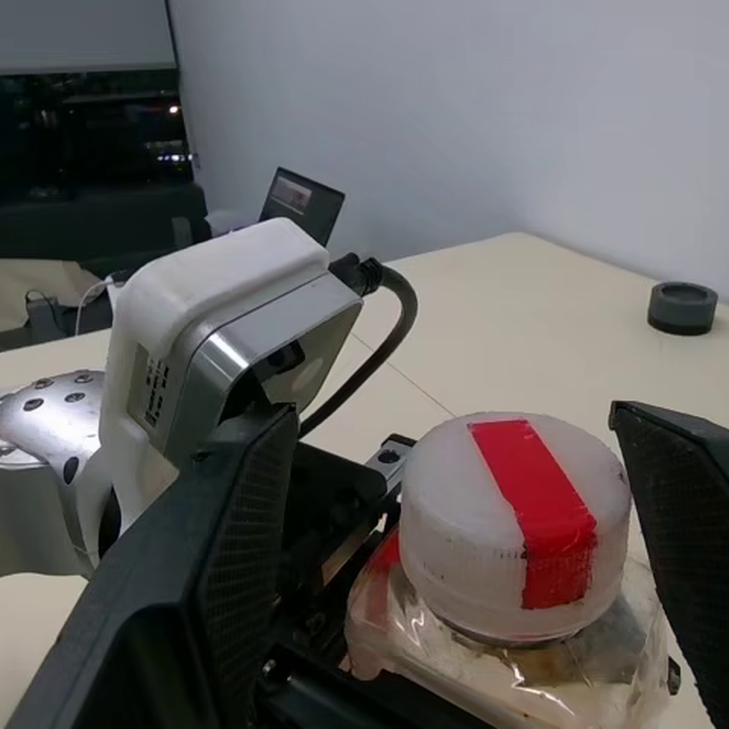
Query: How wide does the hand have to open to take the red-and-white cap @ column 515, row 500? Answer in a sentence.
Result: In reality, the red-and-white cap @ column 515, row 500 is 0.033 m wide.
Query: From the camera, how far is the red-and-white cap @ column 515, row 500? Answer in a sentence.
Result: The depth of the red-and-white cap @ column 515, row 500 is 0.085 m.
